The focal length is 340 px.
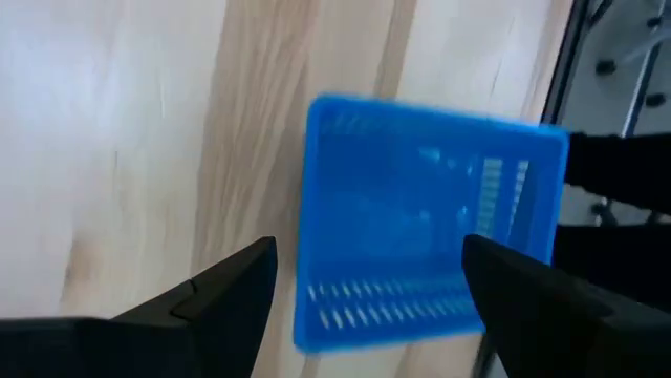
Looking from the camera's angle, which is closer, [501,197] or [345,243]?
[345,243]

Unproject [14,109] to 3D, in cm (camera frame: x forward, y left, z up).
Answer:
(14.4, 13.9, 3.5)

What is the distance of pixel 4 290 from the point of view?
0.504 ft

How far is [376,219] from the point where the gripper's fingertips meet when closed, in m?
0.104

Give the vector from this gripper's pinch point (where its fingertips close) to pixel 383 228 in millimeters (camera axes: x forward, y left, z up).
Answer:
(106, -18, -4)

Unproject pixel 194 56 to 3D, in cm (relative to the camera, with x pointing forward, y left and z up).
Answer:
(16.8, 7.2, 6.8)

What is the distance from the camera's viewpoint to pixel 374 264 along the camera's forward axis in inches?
8.49

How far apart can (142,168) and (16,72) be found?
0.198ft

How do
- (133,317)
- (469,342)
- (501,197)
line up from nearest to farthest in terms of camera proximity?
1. (133,317)
2. (501,197)
3. (469,342)

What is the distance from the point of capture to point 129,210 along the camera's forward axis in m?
0.167

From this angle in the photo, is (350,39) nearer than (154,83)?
No

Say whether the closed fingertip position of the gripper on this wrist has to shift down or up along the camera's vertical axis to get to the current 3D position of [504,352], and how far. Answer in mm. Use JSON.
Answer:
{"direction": "down", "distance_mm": 21}

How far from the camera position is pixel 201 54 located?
0.169 metres

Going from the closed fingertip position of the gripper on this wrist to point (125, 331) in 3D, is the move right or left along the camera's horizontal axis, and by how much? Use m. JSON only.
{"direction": "left", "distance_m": 0.037}

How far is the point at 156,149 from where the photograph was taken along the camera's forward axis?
168 mm

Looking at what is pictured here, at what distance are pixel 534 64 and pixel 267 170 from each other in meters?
0.211

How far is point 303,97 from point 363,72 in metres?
0.040

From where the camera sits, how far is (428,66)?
8.55 inches

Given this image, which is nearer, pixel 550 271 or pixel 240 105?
pixel 550 271

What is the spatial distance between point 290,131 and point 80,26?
105 mm

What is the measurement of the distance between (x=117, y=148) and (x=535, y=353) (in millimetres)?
182

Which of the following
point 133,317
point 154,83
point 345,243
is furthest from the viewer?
point 345,243

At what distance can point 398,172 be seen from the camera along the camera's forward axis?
0.700 feet

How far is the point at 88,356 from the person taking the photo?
0.037 metres

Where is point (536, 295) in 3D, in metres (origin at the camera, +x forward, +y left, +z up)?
(0.072, -0.042, -0.022)

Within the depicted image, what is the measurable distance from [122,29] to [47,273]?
0.392ft

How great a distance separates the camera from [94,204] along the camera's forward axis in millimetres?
161
